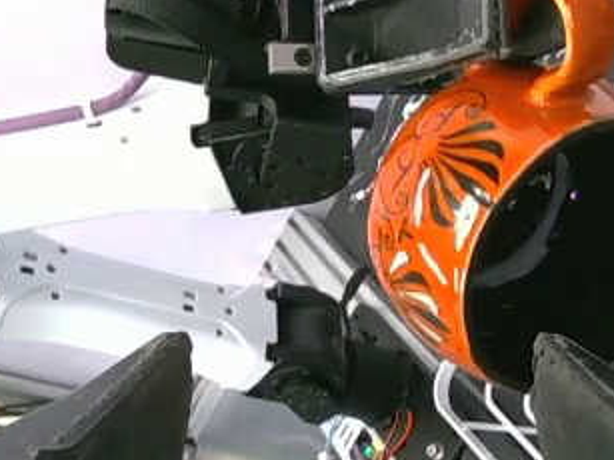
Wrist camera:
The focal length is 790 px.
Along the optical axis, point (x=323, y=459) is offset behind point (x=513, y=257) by 474 millimetres.
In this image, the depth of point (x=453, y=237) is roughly 174 millimetres.
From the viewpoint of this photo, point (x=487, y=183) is 167 millimetres away.
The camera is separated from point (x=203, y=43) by 322 millimetres.
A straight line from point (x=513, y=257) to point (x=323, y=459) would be 516 millimetres long.
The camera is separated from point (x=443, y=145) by 184 millimetres.
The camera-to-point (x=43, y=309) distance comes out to 488 millimetres.
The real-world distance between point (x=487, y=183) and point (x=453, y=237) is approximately 15 millimetres.
